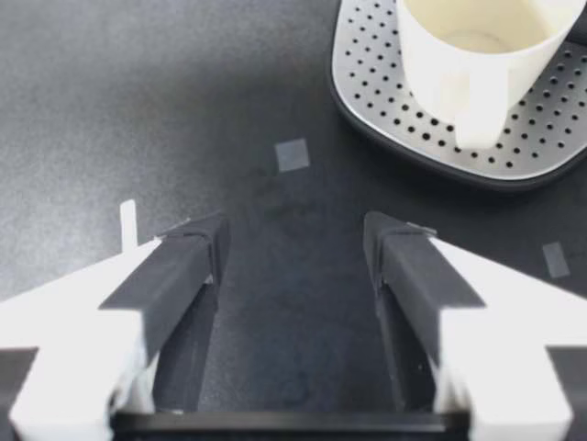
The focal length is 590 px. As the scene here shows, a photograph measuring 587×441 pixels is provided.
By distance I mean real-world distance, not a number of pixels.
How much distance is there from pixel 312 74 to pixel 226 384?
0.658 ft

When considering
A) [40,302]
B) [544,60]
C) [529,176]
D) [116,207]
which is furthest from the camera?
[116,207]

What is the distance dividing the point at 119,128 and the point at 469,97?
0.755 ft

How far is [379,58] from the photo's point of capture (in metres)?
0.343

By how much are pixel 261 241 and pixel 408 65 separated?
134 millimetres

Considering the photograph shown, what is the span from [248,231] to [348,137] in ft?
0.281

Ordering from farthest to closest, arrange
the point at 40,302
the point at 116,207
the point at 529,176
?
the point at 116,207, the point at 529,176, the point at 40,302

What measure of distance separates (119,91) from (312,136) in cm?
13.7

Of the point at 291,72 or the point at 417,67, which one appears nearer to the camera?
the point at 417,67

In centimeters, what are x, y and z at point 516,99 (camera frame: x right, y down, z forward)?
(11.3, -6.4, 29.2)

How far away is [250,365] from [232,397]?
2.0 centimetres

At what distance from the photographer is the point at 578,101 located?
1.030 ft

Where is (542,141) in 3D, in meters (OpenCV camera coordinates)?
(0.136, -0.047, 0.316)

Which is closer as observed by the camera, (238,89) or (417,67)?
(417,67)

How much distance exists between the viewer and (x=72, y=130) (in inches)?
15.49

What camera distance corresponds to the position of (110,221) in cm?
37.1

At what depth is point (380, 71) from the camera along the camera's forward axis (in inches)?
13.19

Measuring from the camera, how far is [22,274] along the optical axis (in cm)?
36.9

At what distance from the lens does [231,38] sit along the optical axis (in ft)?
1.297

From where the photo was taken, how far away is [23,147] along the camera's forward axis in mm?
395

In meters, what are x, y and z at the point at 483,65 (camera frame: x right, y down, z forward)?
(0.079, -0.067, 0.239)

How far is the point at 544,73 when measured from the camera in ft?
1.054

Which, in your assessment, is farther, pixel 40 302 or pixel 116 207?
pixel 116 207
